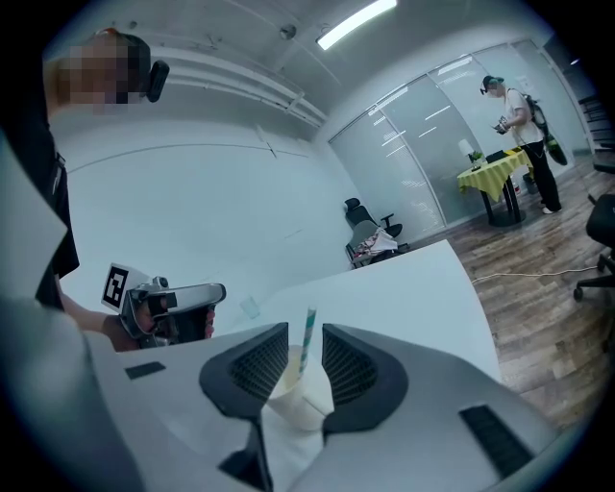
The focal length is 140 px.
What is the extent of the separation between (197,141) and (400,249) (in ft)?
9.426

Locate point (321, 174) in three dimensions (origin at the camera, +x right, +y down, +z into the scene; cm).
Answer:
(21.2, -122.5, 213.6)

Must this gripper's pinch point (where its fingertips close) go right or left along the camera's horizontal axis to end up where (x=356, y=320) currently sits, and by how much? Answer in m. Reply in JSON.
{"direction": "right", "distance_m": 0.122}

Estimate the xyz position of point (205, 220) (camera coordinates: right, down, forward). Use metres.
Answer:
(-0.655, -0.196, 0.798)

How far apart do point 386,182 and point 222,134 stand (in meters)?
2.300

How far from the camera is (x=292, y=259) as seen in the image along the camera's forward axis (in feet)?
3.897

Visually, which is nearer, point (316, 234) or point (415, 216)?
point (316, 234)

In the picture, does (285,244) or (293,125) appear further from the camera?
(293,125)

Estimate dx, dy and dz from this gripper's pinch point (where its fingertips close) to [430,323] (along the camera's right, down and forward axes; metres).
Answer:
(0.216, 0.070, 0.080)

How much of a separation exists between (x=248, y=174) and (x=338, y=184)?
1740mm

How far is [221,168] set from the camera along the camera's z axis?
0.979 m

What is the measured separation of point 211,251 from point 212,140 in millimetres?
1064

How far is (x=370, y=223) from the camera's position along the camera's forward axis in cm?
181.6

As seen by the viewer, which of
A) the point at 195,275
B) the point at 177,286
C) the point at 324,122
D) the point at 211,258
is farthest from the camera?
the point at 324,122

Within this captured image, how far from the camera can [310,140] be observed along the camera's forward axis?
7.687ft

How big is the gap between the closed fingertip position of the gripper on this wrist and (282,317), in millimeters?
479

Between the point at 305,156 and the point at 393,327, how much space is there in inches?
94.52

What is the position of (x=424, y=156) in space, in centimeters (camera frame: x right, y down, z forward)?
(169.2, -138.8, 154.3)

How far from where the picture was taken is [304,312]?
19.17 inches

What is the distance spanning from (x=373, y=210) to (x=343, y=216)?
0.626 meters

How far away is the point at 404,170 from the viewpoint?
5.905 ft

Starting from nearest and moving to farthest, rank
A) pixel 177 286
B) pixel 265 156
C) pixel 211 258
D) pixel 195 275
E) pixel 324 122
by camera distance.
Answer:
1. pixel 177 286
2. pixel 195 275
3. pixel 211 258
4. pixel 265 156
5. pixel 324 122

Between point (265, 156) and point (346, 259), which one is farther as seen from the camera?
point (346, 259)

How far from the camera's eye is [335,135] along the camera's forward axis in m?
2.094

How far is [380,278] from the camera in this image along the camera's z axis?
0.414 m

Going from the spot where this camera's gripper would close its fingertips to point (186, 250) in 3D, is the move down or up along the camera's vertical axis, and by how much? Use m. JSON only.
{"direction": "up", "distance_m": 0.059}

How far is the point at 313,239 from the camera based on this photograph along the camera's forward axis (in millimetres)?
1464
